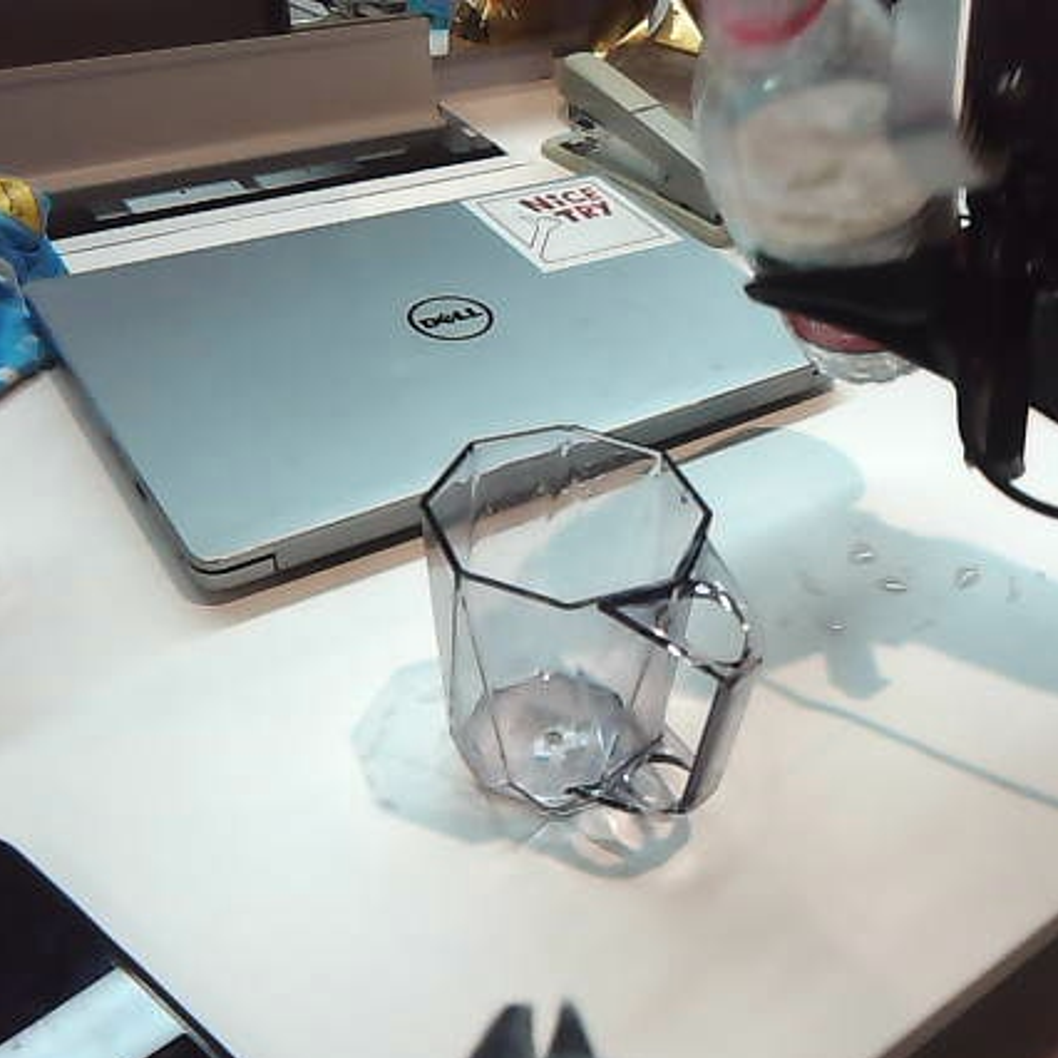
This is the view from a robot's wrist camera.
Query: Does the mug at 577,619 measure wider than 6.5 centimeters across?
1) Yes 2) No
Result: 1
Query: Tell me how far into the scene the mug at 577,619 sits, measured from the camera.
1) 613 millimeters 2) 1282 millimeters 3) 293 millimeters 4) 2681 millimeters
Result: 3
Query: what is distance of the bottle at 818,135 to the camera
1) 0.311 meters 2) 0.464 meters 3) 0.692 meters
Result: 1
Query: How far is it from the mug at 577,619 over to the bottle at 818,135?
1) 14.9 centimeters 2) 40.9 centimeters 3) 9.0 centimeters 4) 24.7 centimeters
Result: 1
